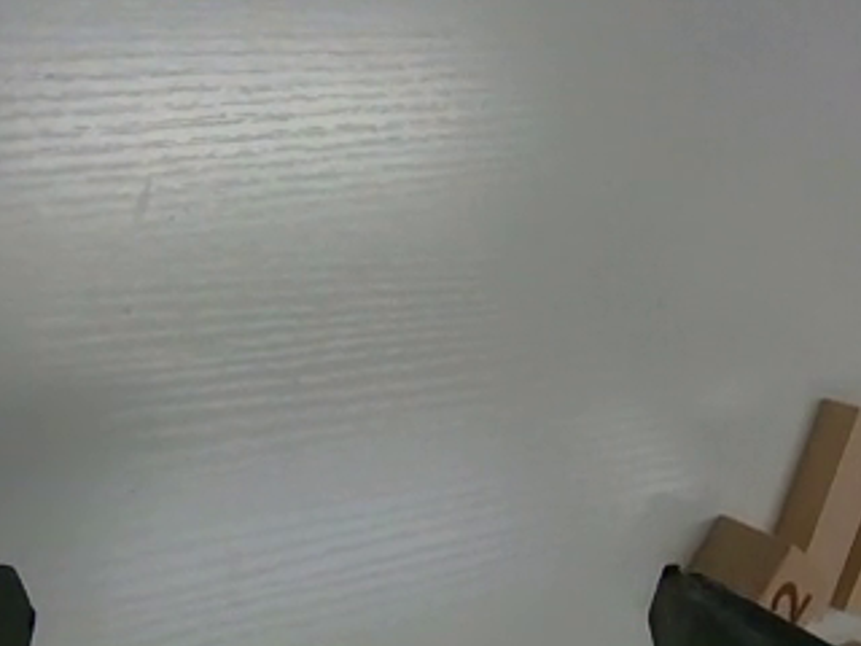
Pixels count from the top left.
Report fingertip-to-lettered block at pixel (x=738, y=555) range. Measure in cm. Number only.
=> 22.0
